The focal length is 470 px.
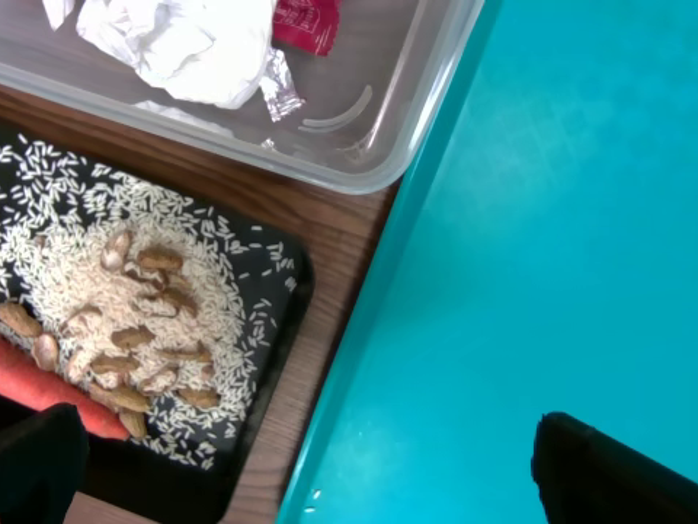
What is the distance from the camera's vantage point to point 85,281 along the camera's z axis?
0.870ft

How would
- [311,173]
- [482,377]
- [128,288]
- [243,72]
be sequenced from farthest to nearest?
1. [482,377]
2. [128,288]
3. [311,173]
4. [243,72]

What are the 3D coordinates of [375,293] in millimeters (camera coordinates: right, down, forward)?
(15, 18, 271)

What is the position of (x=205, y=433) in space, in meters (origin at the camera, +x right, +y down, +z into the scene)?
(-0.091, 0.108, 0.292)

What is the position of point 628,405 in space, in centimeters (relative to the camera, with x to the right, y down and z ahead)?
(16.1, 8.3, 28.4)

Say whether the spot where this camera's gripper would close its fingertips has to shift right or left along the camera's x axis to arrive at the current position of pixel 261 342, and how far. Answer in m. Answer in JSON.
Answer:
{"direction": "left", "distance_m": 0.044}

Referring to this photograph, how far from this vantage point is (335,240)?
0.875ft

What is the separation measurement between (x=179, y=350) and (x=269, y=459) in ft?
0.306

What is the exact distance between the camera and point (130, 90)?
24.4cm

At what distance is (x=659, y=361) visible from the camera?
0.912ft

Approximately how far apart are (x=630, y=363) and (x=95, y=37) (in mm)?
325

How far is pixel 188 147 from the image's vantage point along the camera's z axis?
25.6 cm

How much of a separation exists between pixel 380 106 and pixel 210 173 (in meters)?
0.099

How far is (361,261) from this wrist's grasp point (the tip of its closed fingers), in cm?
17.8

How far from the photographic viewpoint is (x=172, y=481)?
291 mm

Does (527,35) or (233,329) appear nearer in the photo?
(527,35)

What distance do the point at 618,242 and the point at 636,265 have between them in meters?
0.017

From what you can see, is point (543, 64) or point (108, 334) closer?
point (543, 64)

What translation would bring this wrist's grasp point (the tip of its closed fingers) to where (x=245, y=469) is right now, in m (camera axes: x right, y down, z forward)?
(-0.059, 0.101, 0.207)

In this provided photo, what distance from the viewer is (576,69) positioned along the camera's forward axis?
245 millimetres

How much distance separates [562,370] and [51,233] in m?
0.307

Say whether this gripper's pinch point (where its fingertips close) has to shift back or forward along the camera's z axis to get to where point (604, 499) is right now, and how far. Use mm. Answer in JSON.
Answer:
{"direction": "back", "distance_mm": 17}

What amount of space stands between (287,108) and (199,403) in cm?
18.2

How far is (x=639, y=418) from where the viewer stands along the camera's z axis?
0.937 ft

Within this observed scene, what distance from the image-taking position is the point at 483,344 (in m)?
0.278

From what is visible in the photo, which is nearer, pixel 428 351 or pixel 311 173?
pixel 311 173

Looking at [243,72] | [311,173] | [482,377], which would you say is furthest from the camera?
[482,377]
